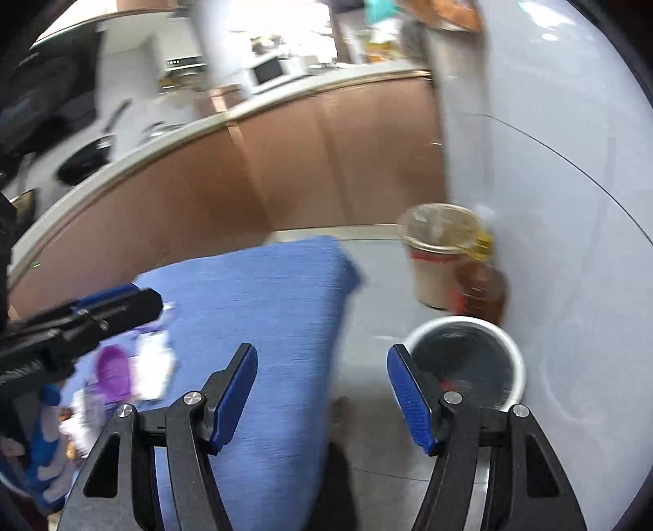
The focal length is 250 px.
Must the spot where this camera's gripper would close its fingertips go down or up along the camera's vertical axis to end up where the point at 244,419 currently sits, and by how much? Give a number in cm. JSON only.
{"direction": "down", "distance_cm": 9.9}

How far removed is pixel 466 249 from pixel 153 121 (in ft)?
5.666

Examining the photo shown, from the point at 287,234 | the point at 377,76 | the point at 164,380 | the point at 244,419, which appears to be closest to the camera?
the point at 244,419

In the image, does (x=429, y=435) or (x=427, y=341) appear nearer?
(x=429, y=435)

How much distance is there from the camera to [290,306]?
0.322 metres

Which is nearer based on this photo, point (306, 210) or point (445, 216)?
point (445, 216)

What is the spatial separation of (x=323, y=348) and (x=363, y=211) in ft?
3.141

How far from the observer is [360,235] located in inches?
48.11

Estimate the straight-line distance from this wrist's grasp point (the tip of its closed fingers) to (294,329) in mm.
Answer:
167

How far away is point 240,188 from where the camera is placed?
111.0cm

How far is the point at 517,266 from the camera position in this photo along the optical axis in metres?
0.462

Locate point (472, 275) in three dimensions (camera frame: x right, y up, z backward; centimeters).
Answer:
(39.0, 2.2, -57.7)

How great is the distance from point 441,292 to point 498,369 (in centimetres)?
36.7

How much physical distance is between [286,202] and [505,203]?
992 millimetres

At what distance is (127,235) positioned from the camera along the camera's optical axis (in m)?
0.630

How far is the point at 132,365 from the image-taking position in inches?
10.44

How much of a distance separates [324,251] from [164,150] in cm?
80.4

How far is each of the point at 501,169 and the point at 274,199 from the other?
3.396 feet

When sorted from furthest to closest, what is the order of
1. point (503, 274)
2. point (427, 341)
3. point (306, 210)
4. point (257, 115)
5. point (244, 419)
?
1. point (306, 210)
2. point (257, 115)
3. point (503, 274)
4. point (427, 341)
5. point (244, 419)

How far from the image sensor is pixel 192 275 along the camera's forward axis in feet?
1.534

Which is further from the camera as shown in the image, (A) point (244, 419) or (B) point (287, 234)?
(B) point (287, 234)

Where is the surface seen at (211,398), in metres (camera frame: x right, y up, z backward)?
(-0.038, -0.039, -0.074)

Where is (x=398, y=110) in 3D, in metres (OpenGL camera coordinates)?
(0.282, 0.646, -0.742)

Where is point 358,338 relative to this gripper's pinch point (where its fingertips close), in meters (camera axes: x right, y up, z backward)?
(0.116, -0.143, -0.698)

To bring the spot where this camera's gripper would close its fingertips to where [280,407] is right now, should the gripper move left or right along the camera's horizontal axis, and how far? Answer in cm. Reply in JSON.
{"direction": "left", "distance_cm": 4.2}

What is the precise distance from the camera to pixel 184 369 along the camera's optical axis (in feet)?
0.943

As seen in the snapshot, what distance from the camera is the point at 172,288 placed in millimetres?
459
